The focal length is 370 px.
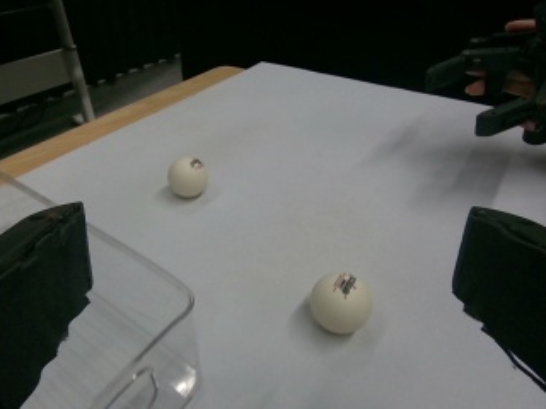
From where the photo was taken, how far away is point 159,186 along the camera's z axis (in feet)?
1.260

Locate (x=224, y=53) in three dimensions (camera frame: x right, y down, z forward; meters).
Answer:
(-0.182, -0.555, 1.342)

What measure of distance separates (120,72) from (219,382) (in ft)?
7.971

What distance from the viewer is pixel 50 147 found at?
48.2 centimetres

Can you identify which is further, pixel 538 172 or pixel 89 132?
pixel 89 132

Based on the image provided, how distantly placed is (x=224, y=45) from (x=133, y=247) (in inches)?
46.76

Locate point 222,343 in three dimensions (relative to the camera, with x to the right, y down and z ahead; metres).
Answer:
(-0.034, 0.093, 0.244)

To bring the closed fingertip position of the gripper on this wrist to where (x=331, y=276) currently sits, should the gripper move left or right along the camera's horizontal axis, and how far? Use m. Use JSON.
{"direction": "right", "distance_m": 0.039}

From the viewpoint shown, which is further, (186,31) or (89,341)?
(186,31)

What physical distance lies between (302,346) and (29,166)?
1.352ft

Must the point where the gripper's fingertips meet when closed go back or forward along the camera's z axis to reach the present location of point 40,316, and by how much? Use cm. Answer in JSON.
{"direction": "back", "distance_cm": 4.7}

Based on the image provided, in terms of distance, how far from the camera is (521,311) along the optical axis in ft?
0.250

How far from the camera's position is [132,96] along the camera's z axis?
207.5 centimetres

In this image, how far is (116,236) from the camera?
0.320 m

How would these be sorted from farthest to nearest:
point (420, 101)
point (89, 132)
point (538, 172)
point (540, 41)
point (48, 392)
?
point (420, 101) > point (89, 132) > point (538, 172) > point (540, 41) > point (48, 392)

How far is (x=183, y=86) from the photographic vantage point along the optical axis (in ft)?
2.191

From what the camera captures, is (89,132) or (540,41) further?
(89,132)

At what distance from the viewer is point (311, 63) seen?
1126mm

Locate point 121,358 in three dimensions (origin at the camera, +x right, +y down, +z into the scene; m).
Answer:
(-0.098, 0.100, 0.229)

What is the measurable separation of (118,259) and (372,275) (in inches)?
7.58

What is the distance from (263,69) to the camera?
0.691 m

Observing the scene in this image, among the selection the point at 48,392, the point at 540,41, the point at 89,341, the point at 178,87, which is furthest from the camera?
the point at 178,87

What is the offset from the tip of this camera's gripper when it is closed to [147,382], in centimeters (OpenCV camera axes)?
(-5.7, 7.5, 5.1)

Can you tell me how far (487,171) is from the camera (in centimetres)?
42.5

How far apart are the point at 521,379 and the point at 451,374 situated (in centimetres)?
4.1

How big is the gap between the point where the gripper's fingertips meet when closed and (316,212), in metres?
0.250

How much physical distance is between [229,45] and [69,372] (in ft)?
4.204
